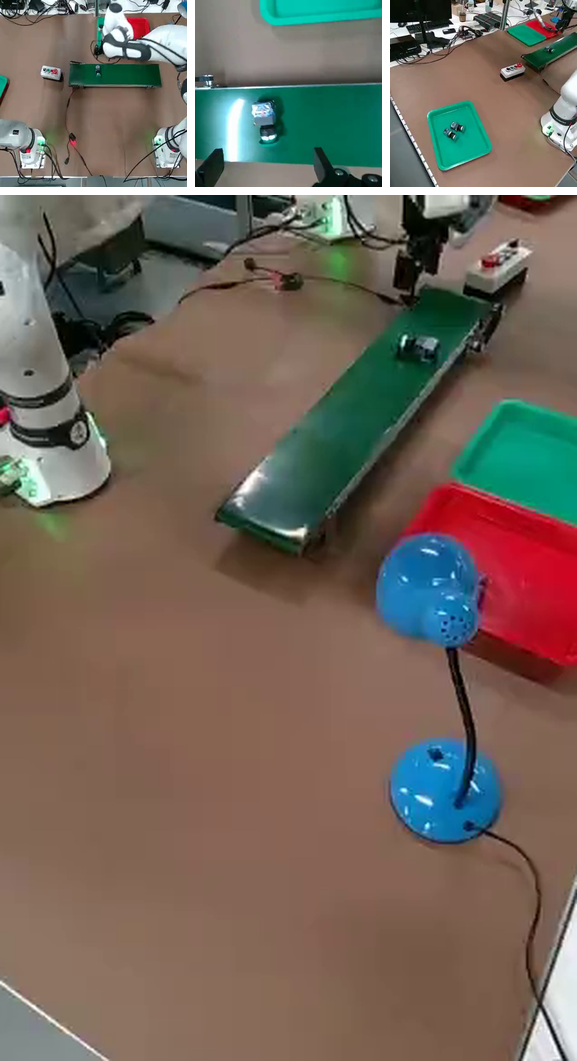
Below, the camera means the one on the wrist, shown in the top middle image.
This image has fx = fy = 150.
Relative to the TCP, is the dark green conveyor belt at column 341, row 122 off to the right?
yep
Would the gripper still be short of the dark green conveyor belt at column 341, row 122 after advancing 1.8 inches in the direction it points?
yep
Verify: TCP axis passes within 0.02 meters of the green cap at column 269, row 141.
nope
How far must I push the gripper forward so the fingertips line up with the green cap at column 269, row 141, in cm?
11.8 centimeters
